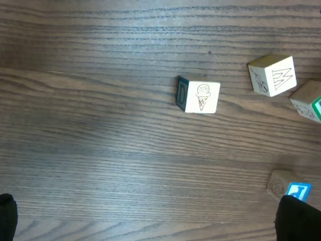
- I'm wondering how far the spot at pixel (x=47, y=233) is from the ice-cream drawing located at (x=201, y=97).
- The distance is about 22.4 cm.
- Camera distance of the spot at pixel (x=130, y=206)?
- 28.4 cm.
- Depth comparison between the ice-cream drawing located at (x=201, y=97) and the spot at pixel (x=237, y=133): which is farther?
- That's the spot at pixel (x=237, y=133).
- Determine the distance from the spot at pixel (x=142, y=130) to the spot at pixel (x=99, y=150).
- approx 4.9 cm
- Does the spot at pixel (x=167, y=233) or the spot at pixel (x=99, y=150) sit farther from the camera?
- Farther: the spot at pixel (x=167, y=233)
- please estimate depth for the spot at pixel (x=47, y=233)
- Estimated at 26.9 cm.
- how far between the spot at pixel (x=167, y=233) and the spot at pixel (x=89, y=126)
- approx 17.0 cm
